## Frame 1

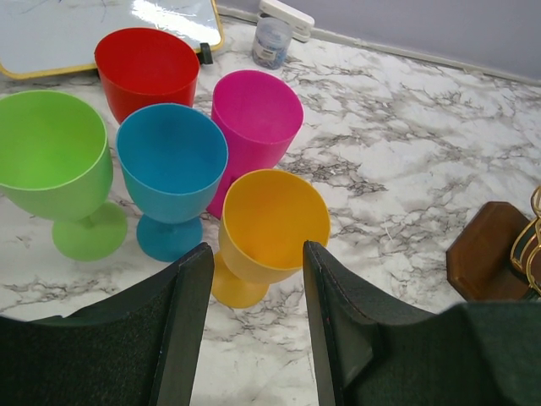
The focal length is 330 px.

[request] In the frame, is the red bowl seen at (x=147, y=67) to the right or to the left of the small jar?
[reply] left
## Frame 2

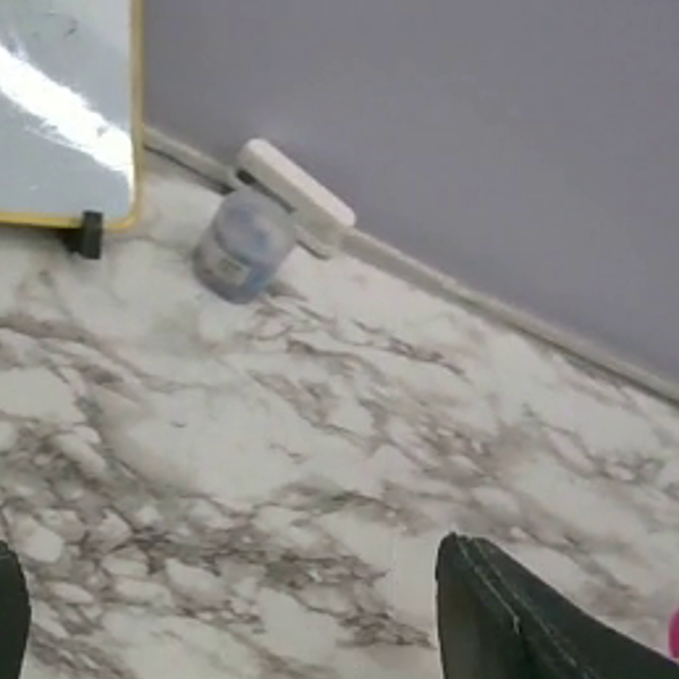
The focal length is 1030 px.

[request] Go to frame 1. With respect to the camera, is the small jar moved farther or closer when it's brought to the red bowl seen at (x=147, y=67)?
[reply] closer
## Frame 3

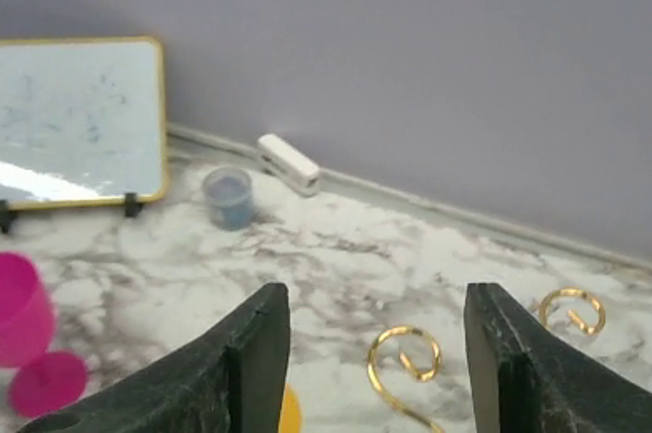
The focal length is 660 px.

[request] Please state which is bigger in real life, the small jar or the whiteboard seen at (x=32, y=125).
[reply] whiteboard
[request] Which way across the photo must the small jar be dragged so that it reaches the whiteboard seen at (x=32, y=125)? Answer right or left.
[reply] left
